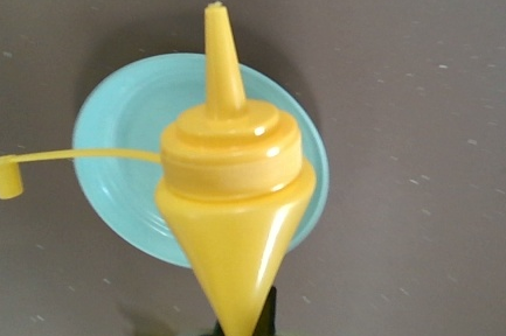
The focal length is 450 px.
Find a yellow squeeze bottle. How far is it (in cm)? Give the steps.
Position in the image: (235, 188)
Edge pixels: (156, 194), (293, 232)
Size in pixels = sqrt((293 - 156)^2 + (232 - 194)^2) = 142 px
Physical size ≈ 3.8 cm
Distance = focal length * physical size / size in pixels = 450 * 3.8 / 142 = 12.0 cm
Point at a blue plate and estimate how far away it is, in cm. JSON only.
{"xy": [129, 111], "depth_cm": 34.5}
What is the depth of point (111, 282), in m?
0.457
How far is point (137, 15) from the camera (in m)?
0.316
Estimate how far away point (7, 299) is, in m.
0.478
